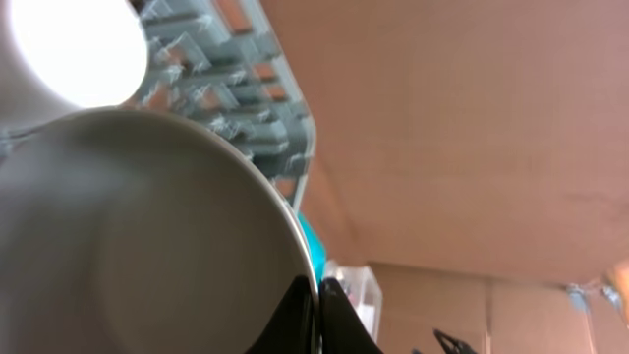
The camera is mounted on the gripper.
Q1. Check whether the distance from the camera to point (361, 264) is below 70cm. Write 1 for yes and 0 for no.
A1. 0

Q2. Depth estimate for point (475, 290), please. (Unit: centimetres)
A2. roughly 122.5cm

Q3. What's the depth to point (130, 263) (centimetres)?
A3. roughly 12.5cm

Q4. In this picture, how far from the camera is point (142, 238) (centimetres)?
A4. roughly 12.4cm

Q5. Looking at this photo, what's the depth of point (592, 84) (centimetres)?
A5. roughly 44.9cm

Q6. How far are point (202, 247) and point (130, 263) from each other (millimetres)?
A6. roughly 31mm

